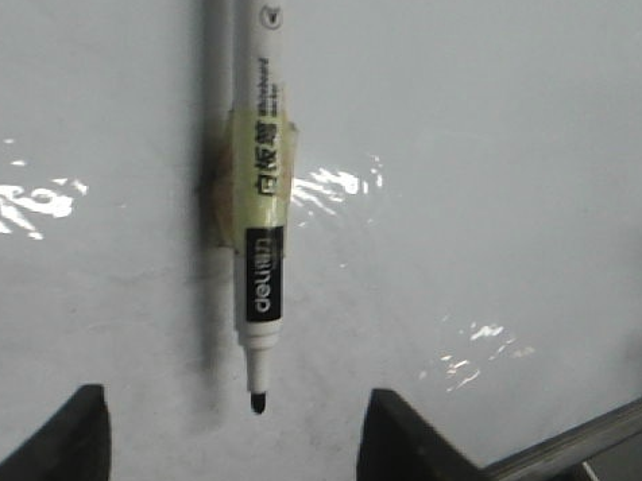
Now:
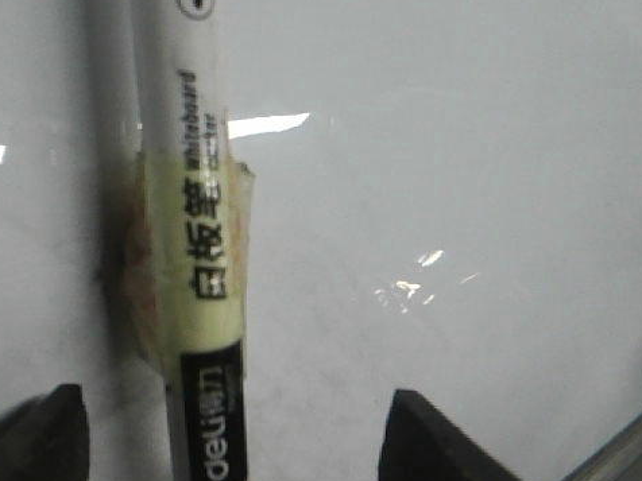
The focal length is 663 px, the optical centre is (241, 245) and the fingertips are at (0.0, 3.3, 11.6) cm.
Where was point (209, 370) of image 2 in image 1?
[263, 239]
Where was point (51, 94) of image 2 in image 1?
[179, 74]
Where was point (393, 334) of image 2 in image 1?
[394, 278]
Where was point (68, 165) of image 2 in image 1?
[185, 117]
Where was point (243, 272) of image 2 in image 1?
[287, 187]
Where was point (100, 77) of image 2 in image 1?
[208, 64]
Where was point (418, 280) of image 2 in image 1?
[417, 241]
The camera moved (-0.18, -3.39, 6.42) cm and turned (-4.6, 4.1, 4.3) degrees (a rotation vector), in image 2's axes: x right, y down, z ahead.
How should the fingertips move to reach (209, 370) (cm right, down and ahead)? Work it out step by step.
Same point in image 1: (263, 239)
Lens distortion: small
Without the rotation = (263, 239) rotated by (4.6, -4.1, -4.3) degrees = (213, 186)
Parallax in y = 186 - 370 = -184 px
Pixels from centre = 186 - 245 = -59 px
Depth = (focal length * move down - pixels from centre * move ahead) / parallax = (663 * (-3.39) - (-59) * 6.42) / (-184) = (-2247.57 - (-378.78)) / (-184) = -1868.79 / (-184) = 10.2 cm
Right of the camera = (x - centre x) * depth / focal length = (209 - 241) * 10.2 / 663 = -0.5 cm
Down from the camera = (y - centre y) * depth / focal length = (370 - 245) * 10.2 / 663 = 1.9 cm
From the fingertips = (right, down, depth) - fingertips = (-0.5, 1.9, 10.2) - (0.0, 3.3, 11.6) = (-0.5, -1.4, -1.4) cm
Between the fingers? maybe
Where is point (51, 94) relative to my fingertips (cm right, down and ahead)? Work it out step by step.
Same point in image 1: (179, 74)
Lens distortion: small
Without the rotation = (179, 74) rotated by (4.6, -4.1, -4.3) degrees = (113, 21)
Parallax in y = 21 - 94 = -73 px
Pixels from centre = 21 - 245 = -224 px
Depth = (focal length * move down - pixels from centre * move ahead) / parallax = (663 * (-3.39) - (-224) * 6.42) / (-73) = (-2247.57 - (-1438.08)) / (-73) = -809.49 / (-73) = 11.1 cm
Right of the camera = (x - centre x) * depth / focal length = (51 - 241) * 11.1 / 663 = -3.2 cm
Down from the camera = (y - centre y) * depth / focal length = (94 - 245) * 11.1 / 663 = -2.5 cm
From the fingertips = (right, down, depth) - fingertips = (-3.2, -2.5, 11.1) - (0.0, 3.3, 11.6) = (-3.2, -5.8, -0.5) cm
Between the fingers? no
